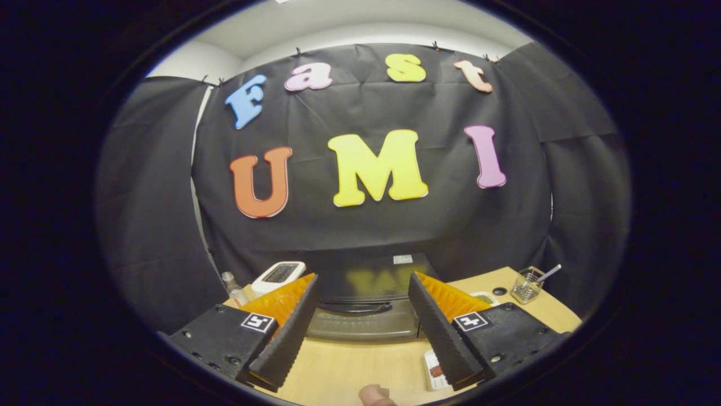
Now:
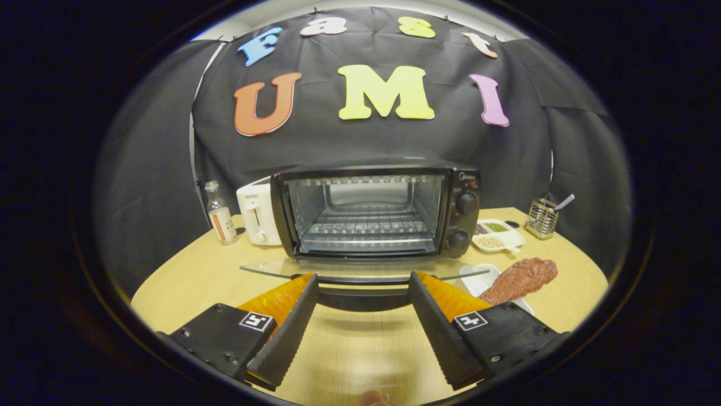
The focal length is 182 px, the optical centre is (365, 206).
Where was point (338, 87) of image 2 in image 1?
[330, 167]
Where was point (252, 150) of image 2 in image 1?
[256, 231]
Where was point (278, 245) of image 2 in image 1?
hidden
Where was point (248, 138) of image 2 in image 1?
[251, 219]
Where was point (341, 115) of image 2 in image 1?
[336, 202]
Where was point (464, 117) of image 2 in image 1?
[460, 186]
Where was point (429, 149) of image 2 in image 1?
[425, 231]
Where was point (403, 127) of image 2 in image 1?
[398, 208]
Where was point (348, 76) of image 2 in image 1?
[339, 152]
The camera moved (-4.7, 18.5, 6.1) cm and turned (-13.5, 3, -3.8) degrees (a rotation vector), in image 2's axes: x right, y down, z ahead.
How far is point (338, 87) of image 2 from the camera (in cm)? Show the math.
Same point in image 1: (330, 167)
Lens distortion: too large to triangulate
Depth ≈ 51.9 cm
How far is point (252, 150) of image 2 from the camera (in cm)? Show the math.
Same point in image 1: (256, 231)
Lens distortion: too large to triangulate
Depth ≈ 56.7 cm
